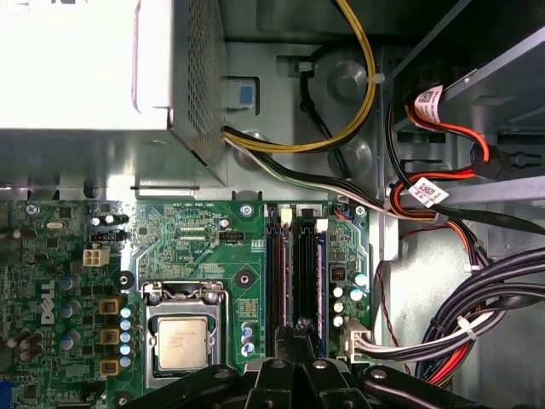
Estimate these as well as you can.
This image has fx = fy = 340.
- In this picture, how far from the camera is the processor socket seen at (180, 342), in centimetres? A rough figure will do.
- 21cm
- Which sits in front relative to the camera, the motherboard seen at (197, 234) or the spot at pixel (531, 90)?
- The spot at pixel (531, 90)
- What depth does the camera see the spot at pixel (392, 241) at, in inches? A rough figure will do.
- 9in
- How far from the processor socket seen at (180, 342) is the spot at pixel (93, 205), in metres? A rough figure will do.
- 0.10m
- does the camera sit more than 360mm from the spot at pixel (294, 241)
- No
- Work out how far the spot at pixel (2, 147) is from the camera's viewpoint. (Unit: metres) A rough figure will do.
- 0.09m
